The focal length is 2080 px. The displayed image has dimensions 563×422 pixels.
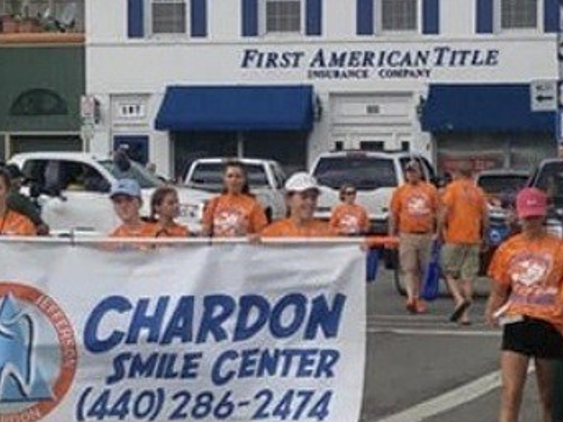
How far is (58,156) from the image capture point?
32.1 meters

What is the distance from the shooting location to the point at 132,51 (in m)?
46.6

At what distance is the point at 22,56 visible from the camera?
47358 mm

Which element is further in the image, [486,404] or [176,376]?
[486,404]

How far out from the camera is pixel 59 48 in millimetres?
47081

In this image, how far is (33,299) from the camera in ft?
39.2

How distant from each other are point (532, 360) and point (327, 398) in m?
1.31

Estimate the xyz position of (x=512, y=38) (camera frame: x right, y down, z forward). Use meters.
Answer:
(4.99, -3.72, 44.90)

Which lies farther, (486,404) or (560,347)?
(486,404)

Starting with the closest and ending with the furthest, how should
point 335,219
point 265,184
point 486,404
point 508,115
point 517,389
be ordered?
point 517,389 → point 486,404 → point 335,219 → point 265,184 → point 508,115

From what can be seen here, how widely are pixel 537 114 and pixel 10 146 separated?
12.1 m

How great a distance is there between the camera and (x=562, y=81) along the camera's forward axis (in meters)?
32.7

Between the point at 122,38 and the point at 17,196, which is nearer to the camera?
the point at 17,196

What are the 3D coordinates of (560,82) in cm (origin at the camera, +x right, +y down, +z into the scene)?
(437, -201, 3265)

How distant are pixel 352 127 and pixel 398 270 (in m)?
19.9

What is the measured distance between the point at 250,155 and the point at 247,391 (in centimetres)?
3420

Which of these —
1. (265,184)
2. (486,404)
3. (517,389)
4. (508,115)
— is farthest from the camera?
(508,115)

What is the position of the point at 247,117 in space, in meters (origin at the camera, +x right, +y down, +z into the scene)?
(-0.75, -2.04, 45.30)

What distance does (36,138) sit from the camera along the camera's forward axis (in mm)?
47513

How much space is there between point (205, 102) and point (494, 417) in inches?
1236

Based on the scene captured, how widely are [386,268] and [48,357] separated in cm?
1809

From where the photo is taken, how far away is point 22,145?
156 feet

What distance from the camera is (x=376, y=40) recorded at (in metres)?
45.4
